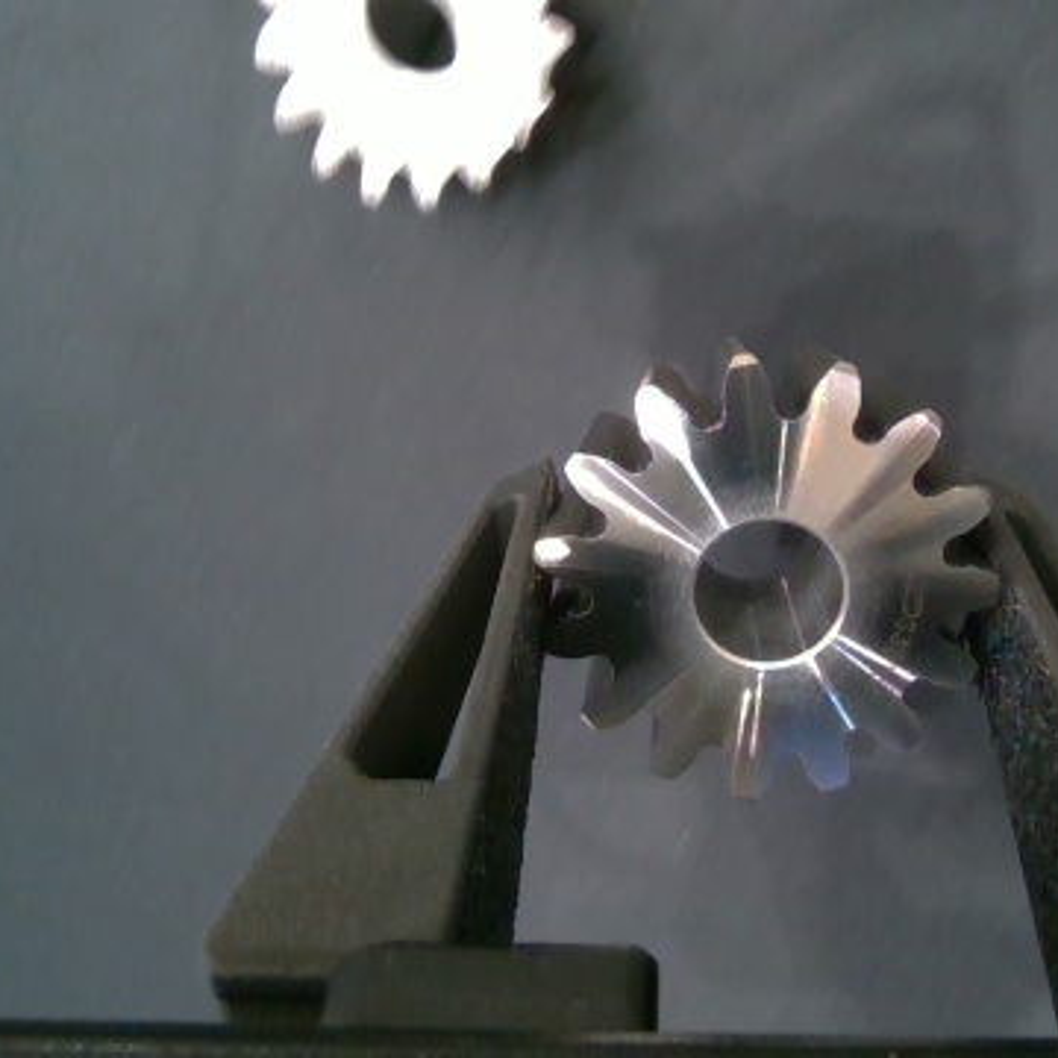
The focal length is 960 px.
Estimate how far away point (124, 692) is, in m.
0.19
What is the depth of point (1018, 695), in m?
0.09
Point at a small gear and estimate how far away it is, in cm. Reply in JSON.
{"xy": [427, 121], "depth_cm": 14.6}
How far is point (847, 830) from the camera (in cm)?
18.1
